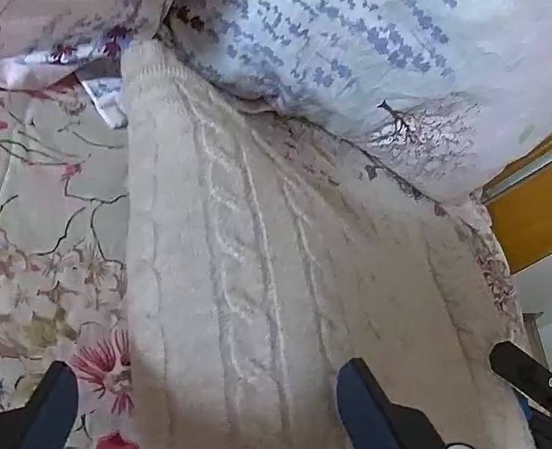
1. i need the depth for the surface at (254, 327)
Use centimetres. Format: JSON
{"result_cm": 13.1}
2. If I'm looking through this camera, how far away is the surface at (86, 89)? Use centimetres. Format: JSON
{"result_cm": 19.4}
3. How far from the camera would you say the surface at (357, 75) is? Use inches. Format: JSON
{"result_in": 11.1}
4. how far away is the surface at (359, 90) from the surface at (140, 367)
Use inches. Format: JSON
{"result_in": 9.3}
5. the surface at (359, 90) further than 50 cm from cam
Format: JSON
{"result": false}
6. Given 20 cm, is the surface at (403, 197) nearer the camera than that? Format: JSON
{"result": false}
